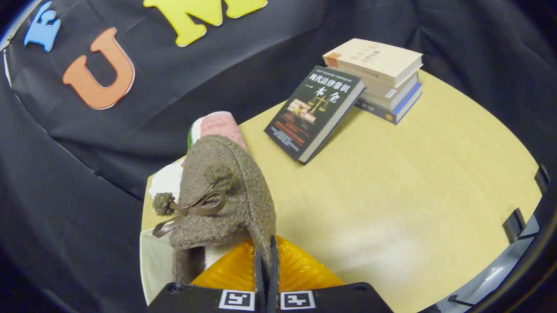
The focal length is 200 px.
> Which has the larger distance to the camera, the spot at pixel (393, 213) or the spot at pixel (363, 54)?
the spot at pixel (363, 54)
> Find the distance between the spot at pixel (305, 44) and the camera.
around 64.2 cm
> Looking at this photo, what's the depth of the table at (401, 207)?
around 33.1 cm
